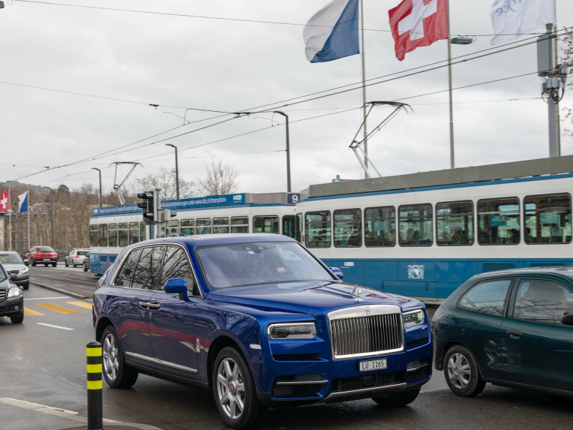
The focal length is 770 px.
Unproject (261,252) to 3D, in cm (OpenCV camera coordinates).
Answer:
(-29, 43, 880)

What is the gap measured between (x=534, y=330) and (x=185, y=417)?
3.75m

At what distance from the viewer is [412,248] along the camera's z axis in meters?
20.5

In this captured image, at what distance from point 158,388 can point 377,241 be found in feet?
41.3

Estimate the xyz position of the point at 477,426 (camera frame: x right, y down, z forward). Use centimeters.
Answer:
(183, 204, 745)

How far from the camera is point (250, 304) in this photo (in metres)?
7.43

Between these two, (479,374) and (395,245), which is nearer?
(479,374)

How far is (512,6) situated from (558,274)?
17.4 meters

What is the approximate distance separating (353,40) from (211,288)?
22.3 metres

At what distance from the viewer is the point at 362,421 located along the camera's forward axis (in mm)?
7723

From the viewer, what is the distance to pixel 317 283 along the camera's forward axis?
331 inches

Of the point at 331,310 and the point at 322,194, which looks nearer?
the point at 331,310

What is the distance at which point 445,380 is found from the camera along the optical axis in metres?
9.78

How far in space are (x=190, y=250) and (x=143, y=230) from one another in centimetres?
2879

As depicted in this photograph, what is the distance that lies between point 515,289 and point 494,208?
1008cm

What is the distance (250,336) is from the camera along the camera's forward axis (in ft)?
23.2

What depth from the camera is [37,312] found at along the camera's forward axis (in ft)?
72.6

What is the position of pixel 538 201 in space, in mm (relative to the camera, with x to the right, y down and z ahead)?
(5532, -285, 17328)

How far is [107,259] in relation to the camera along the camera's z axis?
39.7 meters

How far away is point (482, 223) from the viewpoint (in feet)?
61.2

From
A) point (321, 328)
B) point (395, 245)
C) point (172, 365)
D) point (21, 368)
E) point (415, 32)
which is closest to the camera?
point (321, 328)

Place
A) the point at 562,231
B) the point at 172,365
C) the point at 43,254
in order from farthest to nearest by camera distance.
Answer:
the point at 43,254, the point at 562,231, the point at 172,365

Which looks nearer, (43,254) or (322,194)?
(322,194)
